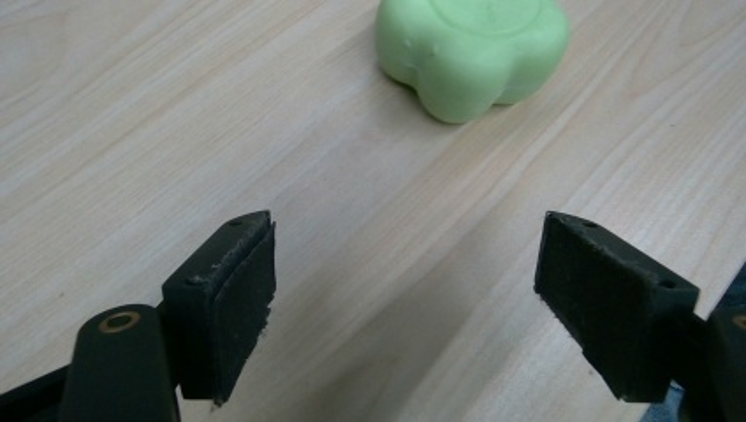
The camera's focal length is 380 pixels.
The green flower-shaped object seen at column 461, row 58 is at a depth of 0.118 metres.
